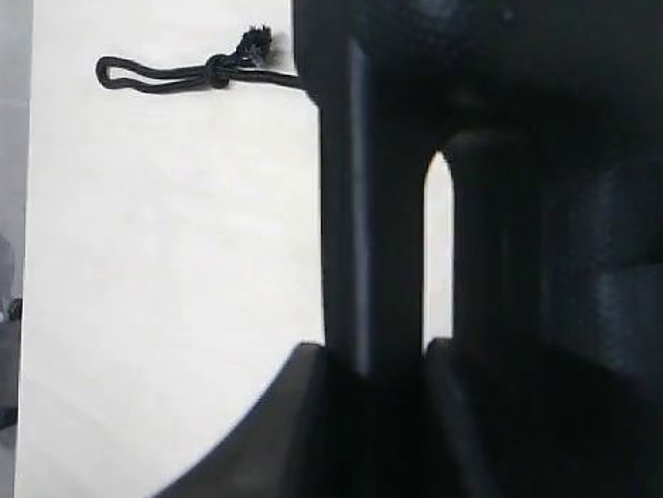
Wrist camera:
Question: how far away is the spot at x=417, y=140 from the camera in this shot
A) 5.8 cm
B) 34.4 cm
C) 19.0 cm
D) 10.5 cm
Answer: D) 10.5 cm

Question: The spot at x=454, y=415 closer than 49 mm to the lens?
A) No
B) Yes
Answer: A) No

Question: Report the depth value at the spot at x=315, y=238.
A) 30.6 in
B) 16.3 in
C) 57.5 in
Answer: B) 16.3 in

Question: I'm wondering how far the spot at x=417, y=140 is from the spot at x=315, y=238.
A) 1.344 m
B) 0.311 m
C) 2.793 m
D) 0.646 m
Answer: B) 0.311 m

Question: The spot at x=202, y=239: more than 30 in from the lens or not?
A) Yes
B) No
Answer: B) No

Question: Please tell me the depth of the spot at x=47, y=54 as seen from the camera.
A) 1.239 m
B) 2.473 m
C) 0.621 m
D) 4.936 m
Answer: C) 0.621 m

